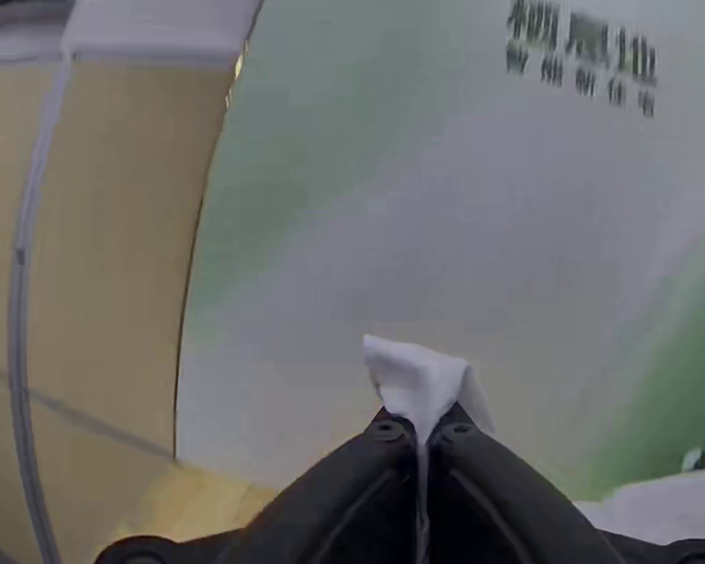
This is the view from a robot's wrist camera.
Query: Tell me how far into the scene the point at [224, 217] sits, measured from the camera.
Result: 596 mm.
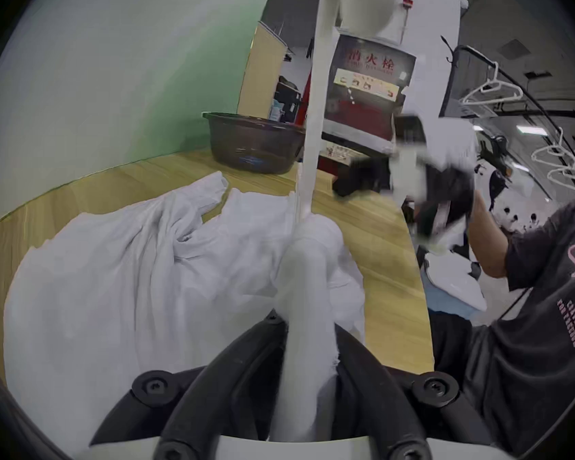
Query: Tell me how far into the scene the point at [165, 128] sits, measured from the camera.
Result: 508 mm.
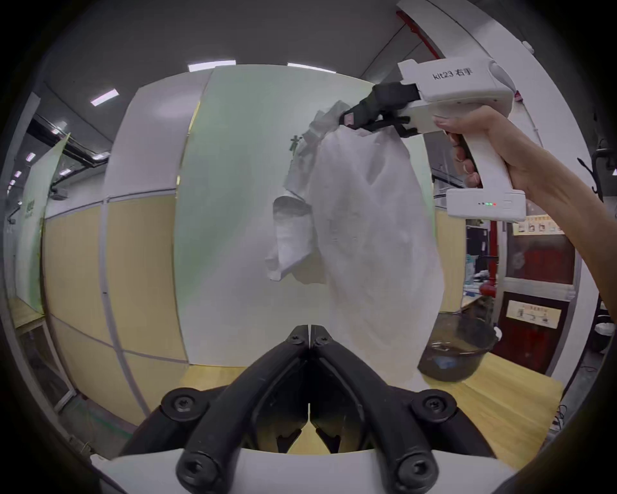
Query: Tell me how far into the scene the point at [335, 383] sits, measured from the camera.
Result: 64 mm.
